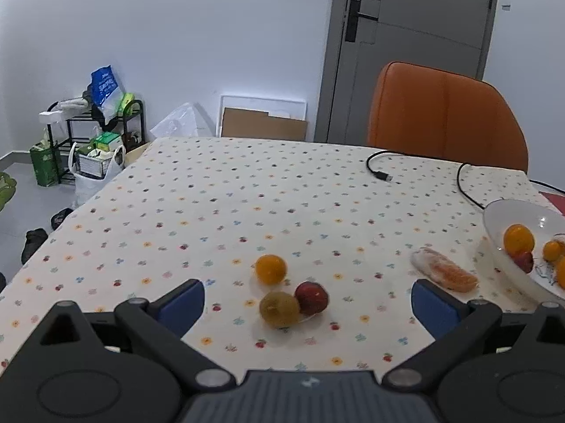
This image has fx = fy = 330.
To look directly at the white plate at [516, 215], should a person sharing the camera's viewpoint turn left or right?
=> right
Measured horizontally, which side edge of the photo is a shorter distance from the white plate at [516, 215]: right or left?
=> right
